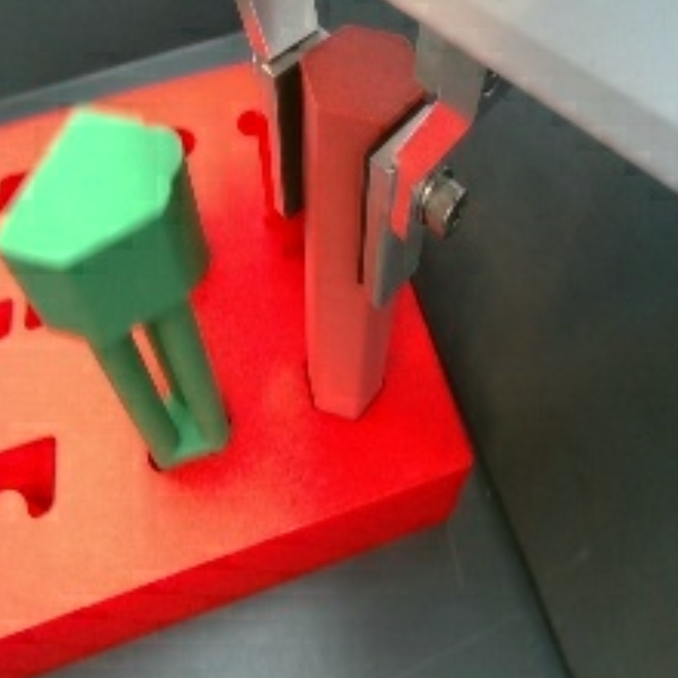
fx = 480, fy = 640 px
**Question:** Estimate, in the real 3D scene, the distance from point 337,189 to point 420,673. I need it in inches. Round it.
**Answer:** 6 inches

**Question:** Judge whether point 248,346 lies more than 4 inches away from the camera.
**Answer:** Yes

**Question:** camera to point 318,217 distance pls
I need it in inches. Round it.
**Answer:** 5 inches

**Question:** Could you estimate how far point 420,673 is from the camera? I need it in inches. Round it.
**Answer:** 8 inches

**Question:** How far from the camera would you say point 232,266 is? I need it in inches. Round it.
**Answer:** 9 inches

